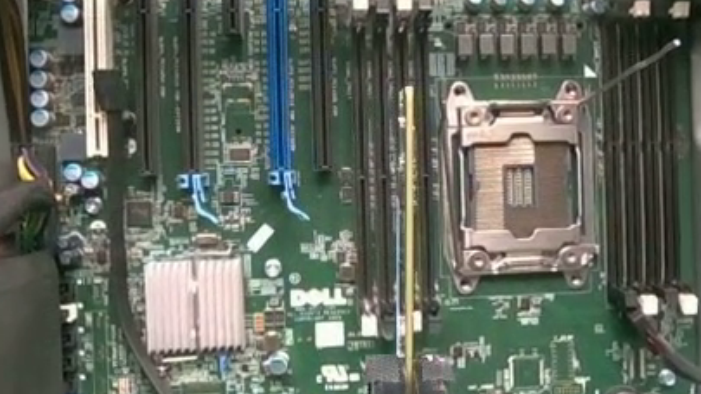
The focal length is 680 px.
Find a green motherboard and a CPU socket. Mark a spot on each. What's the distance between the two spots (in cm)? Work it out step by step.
Green motherboard: pixel (269, 30), depth ≈ 31.9 cm
CPU socket: pixel (520, 156), depth ≈ 33.3 cm
Gap across the image ≈ 13.4 cm
Depth gap = 33.3 - 31.9 = 1.4 cm
Distance = √(gap across the image² + depth gap²) = √(13.4² + 1.4²) = 13.5 cm
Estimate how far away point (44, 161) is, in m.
0.296
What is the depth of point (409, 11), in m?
0.314
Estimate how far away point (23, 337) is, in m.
0.252
